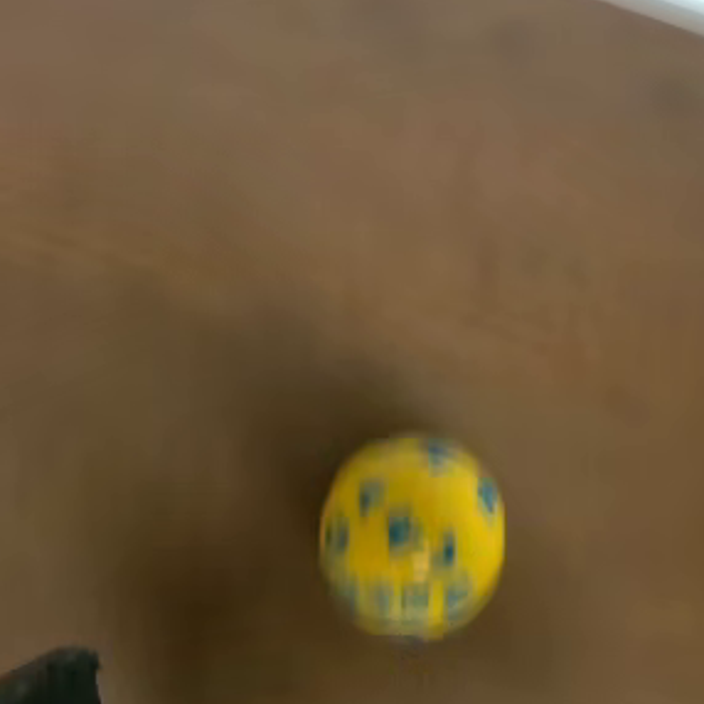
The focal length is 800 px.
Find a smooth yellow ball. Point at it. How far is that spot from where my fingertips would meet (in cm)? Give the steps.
Where the fingertips would meet: pixel (464, 692), depth ≈ 9.5 cm
Smooth yellow ball: pixel (414, 510), depth ≈ 25.6 cm
Ahead = object depth − fingertip depth = 25.6 − 9.5 = 16.1 cm
Right of the fingertips ≈ -1.8 cm
Down from the fingertips ≈ -0.1 cm
Total distance = √(ahead² + right² + down²) = √(16.1² + (-1.8)² + (-0.1)²) = 16.2 cm
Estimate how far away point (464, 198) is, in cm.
41.9
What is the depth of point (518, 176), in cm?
43.8
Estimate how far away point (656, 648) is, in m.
0.328
